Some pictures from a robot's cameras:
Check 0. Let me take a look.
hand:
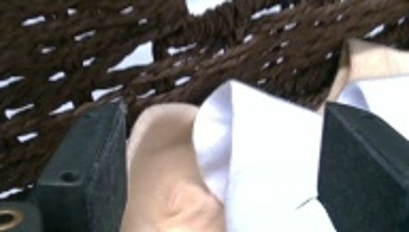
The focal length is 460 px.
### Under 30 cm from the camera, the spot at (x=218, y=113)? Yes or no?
Yes

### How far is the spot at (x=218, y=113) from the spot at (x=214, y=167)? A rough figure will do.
2 cm

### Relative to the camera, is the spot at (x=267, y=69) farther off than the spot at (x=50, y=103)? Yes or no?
Yes

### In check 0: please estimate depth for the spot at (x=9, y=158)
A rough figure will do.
15 cm

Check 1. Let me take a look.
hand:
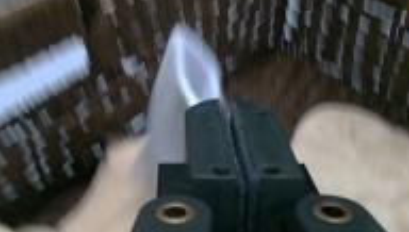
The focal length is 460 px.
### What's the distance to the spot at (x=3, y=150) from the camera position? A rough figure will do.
20 cm

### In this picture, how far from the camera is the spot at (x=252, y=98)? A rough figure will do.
29 cm

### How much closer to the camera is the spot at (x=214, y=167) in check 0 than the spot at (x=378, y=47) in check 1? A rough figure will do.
11 cm

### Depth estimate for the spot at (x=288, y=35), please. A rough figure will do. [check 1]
32 cm

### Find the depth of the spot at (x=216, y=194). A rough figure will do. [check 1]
8 cm

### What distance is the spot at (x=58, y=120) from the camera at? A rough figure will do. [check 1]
22 cm

